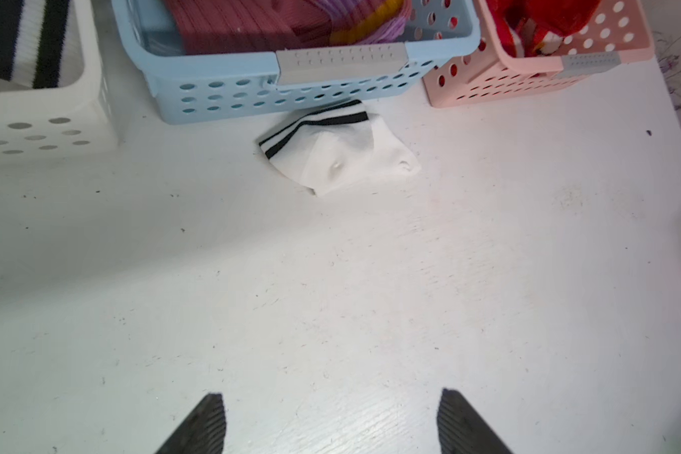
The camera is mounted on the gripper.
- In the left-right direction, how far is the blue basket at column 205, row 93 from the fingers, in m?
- 0.073 m to the left
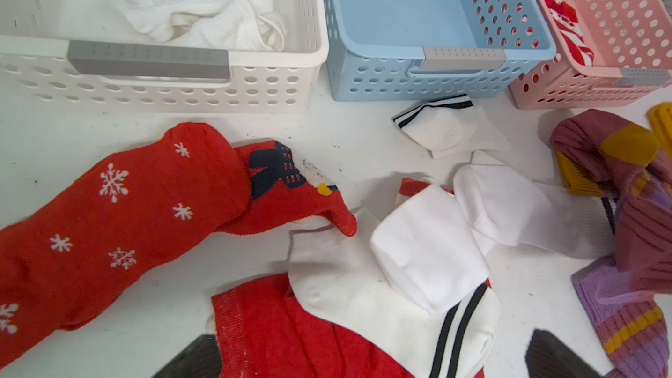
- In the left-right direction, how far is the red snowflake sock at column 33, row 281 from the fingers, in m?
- 0.203 m to the left
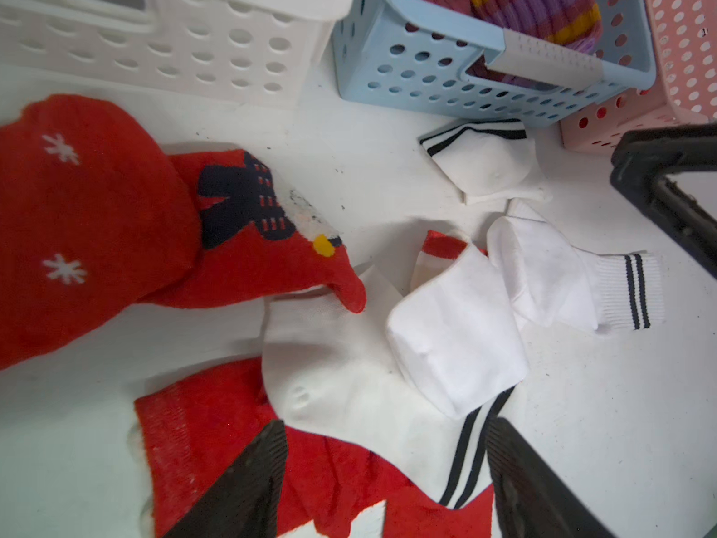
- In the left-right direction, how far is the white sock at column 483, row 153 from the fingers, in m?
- 0.063 m to the right
